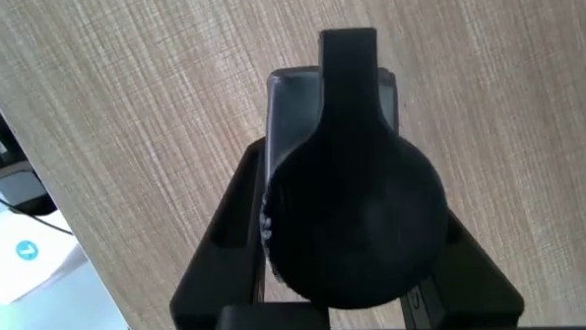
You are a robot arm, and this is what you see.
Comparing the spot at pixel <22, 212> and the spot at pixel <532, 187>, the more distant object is the spot at pixel <22, 212>.
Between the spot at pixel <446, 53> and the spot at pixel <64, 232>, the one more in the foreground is the spot at pixel <446, 53>.
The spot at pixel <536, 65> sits 19.0 cm from the camera.
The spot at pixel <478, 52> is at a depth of 18.7 cm.
